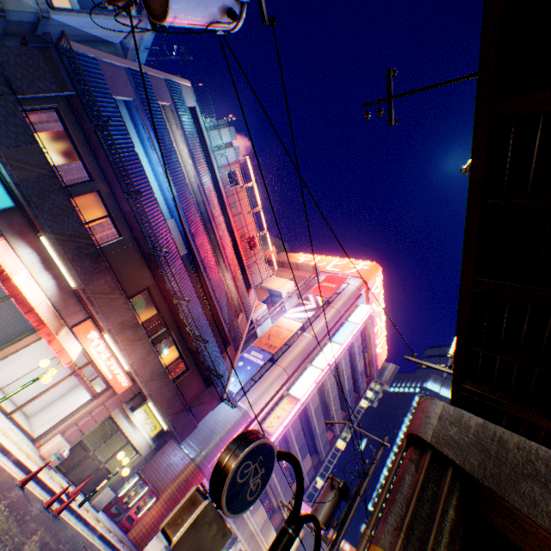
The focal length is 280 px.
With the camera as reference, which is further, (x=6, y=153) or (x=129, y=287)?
(x=129, y=287)

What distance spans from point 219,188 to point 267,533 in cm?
2965

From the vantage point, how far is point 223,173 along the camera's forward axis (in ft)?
75.2

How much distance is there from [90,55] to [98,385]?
14.7 meters

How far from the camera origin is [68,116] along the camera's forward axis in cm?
1054

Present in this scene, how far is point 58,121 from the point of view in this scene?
1062 cm

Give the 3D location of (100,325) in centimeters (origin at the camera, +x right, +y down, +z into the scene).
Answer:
(-769, 217, 1209)

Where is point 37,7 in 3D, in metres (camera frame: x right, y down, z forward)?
(-9.17, -10.34, 10.62)

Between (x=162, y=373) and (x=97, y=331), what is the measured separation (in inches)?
141

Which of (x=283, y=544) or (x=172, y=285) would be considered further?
(x=172, y=285)

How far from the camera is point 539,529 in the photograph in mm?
5762

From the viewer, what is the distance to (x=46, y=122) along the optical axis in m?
10.4

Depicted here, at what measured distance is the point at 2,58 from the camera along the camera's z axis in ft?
27.1

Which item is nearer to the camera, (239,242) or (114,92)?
(114,92)

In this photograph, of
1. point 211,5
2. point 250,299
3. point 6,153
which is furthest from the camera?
point 250,299

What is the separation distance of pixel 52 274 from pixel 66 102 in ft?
21.6

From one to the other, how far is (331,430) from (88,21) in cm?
3934

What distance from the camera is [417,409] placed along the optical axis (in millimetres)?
8805

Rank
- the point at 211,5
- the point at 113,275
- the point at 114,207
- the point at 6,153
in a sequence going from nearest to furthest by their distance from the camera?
the point at 211,5 → the point at 6,153 → the point at 113,275 → the point at 114,207

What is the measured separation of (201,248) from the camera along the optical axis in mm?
16984

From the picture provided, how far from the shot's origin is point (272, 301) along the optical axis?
32031mm

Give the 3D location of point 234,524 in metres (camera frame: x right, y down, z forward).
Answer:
(-3.09, 18.84, 20.83)

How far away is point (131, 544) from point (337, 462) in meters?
62.8
